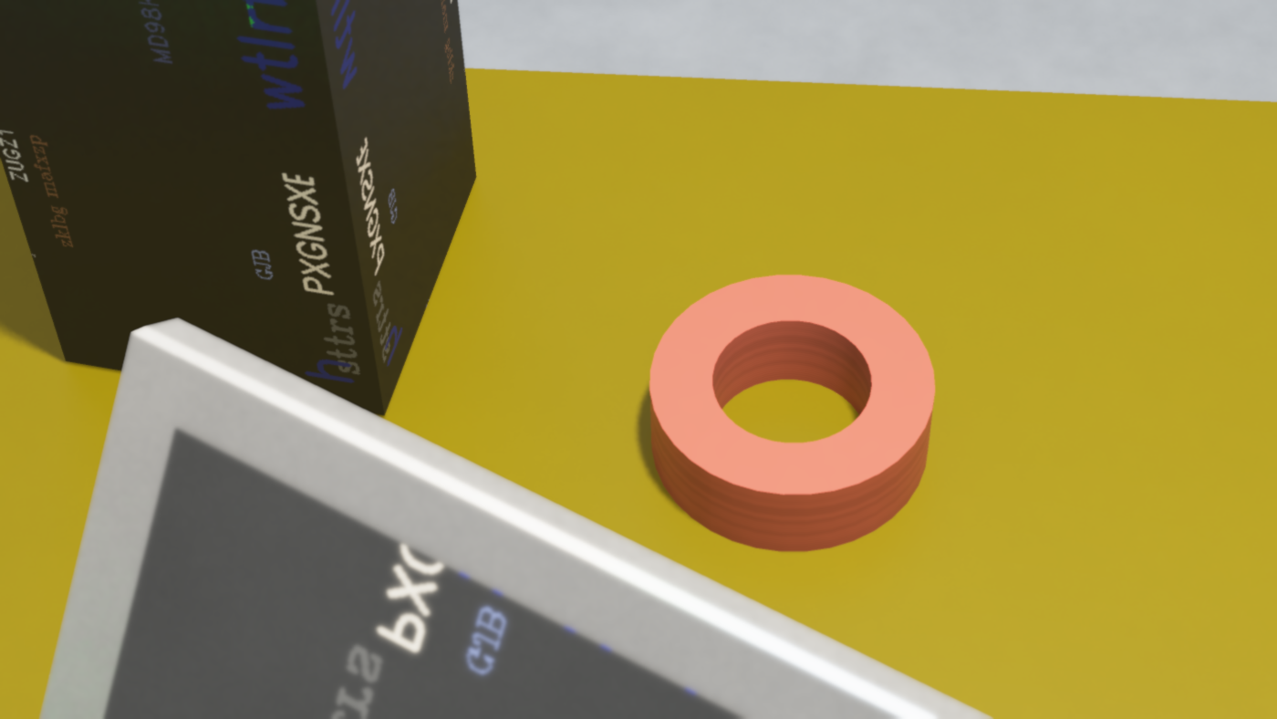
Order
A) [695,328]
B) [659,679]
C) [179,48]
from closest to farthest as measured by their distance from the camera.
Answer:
1. [659,679]
2. [179,48]
3. [695,328]

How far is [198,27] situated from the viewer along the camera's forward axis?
420mm

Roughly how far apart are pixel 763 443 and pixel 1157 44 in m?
1.142

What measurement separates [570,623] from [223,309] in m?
0.245

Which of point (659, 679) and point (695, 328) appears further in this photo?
point (695, 328)

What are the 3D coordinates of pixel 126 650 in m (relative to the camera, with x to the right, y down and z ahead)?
(-0.060, 0.034, 0.278)

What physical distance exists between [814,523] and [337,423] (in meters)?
0.217

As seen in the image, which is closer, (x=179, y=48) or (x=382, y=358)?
(x=179, y=48)

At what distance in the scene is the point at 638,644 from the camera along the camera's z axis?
24.7 cm

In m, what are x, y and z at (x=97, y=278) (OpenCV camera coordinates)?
(-0.110, -0.016, 0.482)

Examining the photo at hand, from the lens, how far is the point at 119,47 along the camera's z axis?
0.429 metres

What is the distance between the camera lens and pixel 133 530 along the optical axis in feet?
0.902

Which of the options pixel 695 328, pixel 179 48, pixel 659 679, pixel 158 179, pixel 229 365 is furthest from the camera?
pixel 695 328

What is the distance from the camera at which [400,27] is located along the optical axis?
46.1 cm

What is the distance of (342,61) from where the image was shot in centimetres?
42.8

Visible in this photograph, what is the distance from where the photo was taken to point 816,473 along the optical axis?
460 millimetres

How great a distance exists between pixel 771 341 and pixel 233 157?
11.8 centimetres

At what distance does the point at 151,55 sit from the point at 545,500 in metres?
0.200

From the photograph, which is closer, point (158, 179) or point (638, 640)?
point (638, 640)

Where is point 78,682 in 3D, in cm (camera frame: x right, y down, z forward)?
(-6.7, 3.8, 28.3)

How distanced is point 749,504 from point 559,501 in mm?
42

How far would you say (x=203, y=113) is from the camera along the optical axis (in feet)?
1.433

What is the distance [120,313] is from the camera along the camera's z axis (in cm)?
48.9
